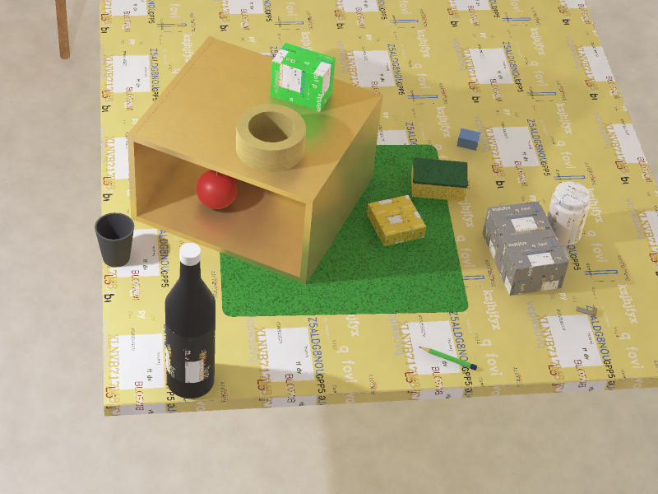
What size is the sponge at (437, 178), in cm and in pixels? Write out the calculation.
Physical span: about 10.3 cm
Edges: (411, 177), (467, 181)
Span in pixels = sqrt((467 - 411)^2 + (181 - 177)^2) = 56 px
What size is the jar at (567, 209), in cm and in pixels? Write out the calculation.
Physical span: about 10.9 cm
Edges: (559, 241), (575, 183)
Span in pixels = sqrt((575 - 559)^2 + (241 - 183)^2) = 60 px
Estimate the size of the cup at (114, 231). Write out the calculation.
Physical span: about 9.2 cm
Edges: (114, 212), (114, 267)
Span in pixels = 267 - 212 = 55 px
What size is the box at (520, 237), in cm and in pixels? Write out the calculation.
Physical span: about 16.6 cm
Edges: (506, 205), (544, 290)
Span in pixels = sqrt((544 - 506)^2 + (290 - 205)^2) = 93 px
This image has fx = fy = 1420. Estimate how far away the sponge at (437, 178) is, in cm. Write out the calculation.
Depth = focal length * physical span / span in pixels = 1420 * 10.3 / 56 = 261.2 cm
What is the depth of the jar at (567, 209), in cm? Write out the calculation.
Depth = focal length * physical span / span in pixels = 1420 * 10.9 / 60 = 258.0 cm
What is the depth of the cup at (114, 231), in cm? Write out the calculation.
Depth = focal length * physical span / span in pixels = 1420 * 9.2 / 55 = 237.5 cm
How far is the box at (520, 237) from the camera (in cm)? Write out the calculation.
Depth = focal length * physical span / span in pixels = 1420 * 16.6 / 93 = 253.5 cm
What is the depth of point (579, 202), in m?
2.47
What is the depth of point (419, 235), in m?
2.52
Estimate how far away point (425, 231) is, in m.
2.54
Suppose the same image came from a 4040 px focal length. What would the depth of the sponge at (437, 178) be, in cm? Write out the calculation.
Depth = focal length * physical span / span in pixels = 4040 * 10.3 / 56 = 743.1 cm
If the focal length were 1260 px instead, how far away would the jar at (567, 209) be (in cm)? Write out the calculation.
Depth = focal length * physical span / span in pixels = 1260 * 10.9 / 60 = 228.9 cm
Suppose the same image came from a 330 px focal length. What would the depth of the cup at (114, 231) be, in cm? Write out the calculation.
Depth = focal length * physical span / span in pixels = 330 * 9.2 / 55 = 55.2 cm
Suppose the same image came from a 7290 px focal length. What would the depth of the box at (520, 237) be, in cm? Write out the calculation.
Depth = focal length * physical span / span in pixels = 7290 * 16.6 / 93 = 1301.2 cm
